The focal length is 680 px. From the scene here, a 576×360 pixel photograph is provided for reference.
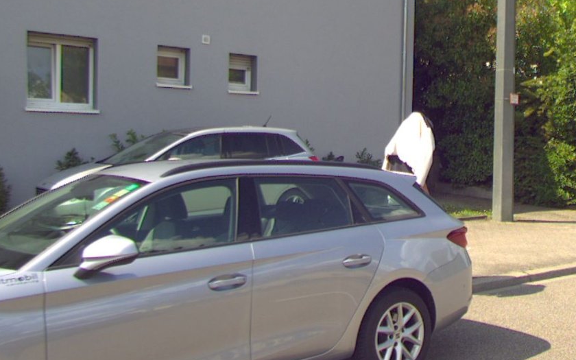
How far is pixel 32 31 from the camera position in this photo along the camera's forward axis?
483 inches

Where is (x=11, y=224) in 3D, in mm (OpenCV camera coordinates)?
(-1759, 271, 4698)

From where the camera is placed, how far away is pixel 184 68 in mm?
13835

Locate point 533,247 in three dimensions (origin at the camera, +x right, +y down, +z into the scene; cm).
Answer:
(365, 97, 976)

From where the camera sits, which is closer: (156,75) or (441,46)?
(156,75)

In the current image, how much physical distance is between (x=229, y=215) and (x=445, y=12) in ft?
42.0

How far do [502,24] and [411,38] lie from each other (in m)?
7.23

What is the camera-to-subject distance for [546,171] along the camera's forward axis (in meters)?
16.3

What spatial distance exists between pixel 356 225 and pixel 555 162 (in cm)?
1314

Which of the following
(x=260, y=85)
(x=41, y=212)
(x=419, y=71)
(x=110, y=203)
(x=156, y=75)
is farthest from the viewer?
(x=419, y=71)

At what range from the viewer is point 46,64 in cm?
1255

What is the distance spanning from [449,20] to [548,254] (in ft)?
28.7

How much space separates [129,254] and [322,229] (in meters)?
1.55

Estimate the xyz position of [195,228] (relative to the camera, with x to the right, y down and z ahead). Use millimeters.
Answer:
(-616, 316, 4794)

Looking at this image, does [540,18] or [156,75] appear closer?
[156,75]

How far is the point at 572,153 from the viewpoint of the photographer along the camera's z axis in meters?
15.7

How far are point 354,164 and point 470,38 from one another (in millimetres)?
12884

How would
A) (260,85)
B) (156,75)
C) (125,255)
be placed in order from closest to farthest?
1. (125,255)
2. (156,75)
3. (260,85)

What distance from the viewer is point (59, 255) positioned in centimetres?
489

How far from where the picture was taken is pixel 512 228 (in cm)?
1186

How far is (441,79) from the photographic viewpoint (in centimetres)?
1822

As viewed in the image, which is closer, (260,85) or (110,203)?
(110,203)

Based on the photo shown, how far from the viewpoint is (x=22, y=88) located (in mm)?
12012
